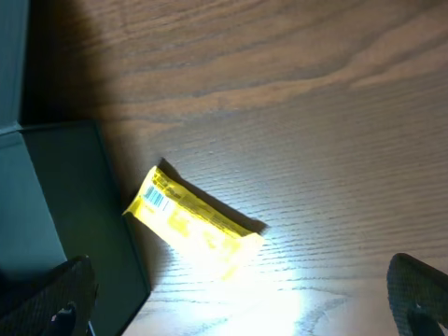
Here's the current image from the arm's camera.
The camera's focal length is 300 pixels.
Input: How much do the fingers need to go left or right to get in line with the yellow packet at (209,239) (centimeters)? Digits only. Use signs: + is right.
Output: -2.5
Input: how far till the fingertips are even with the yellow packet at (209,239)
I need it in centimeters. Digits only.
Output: 14.1
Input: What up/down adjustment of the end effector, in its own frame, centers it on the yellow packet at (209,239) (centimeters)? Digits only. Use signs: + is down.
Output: 9.5
